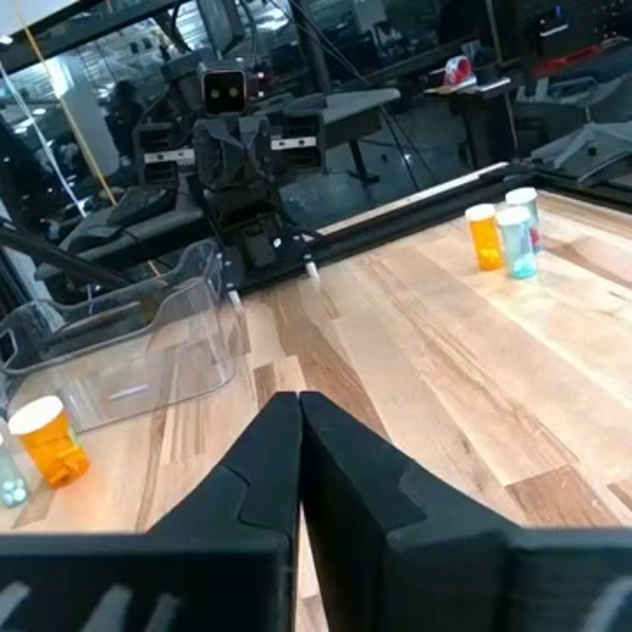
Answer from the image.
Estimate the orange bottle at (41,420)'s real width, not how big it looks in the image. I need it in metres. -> The orange bottle at (41,420): about 0.037 m.
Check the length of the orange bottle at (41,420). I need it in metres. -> My estimate is 0.075 m.
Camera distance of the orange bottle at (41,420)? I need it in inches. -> Around 17.9 in.
